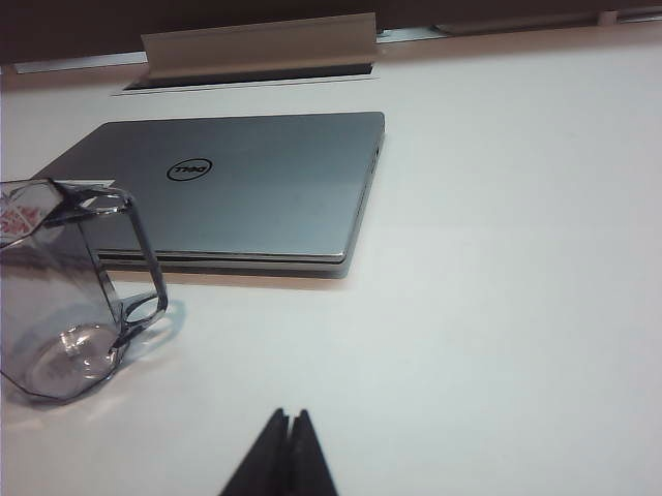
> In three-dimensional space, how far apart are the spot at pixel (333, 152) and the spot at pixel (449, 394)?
about 0.245 m
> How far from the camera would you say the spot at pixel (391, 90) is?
about 0.569 m
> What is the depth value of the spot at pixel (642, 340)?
about 0.244 m
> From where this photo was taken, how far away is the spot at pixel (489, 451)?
about 0.208 m
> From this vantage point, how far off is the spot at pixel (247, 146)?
about 0.445 m
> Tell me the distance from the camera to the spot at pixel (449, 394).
about 0.233 m
